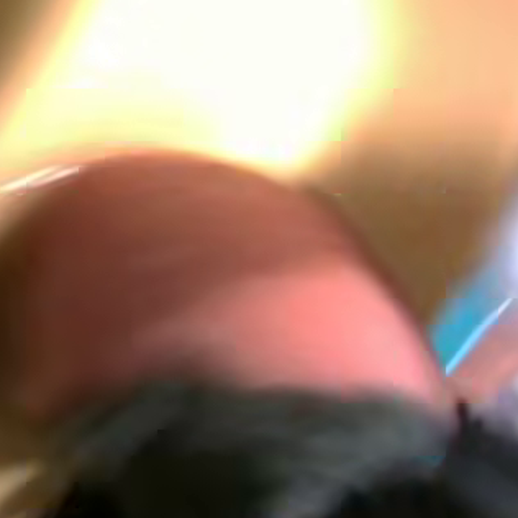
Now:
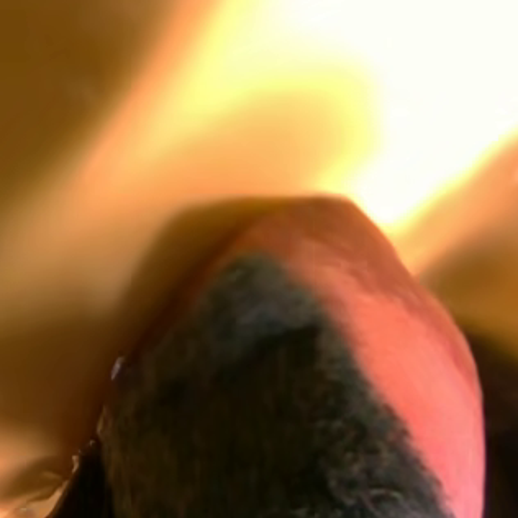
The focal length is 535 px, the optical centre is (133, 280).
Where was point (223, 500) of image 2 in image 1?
moved
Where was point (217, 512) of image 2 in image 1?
moved
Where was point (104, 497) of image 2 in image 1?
on the gripper
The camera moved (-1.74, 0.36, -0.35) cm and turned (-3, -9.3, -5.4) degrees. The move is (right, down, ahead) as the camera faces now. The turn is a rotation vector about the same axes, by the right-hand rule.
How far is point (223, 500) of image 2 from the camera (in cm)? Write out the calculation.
In image 1: it moved, so can't triangulate
Estimated depth ≈ 6.2 cm
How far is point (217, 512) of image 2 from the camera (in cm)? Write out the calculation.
In image 1: it moved, so can't triangulate
Estimated depth ≈ 6.2 cm
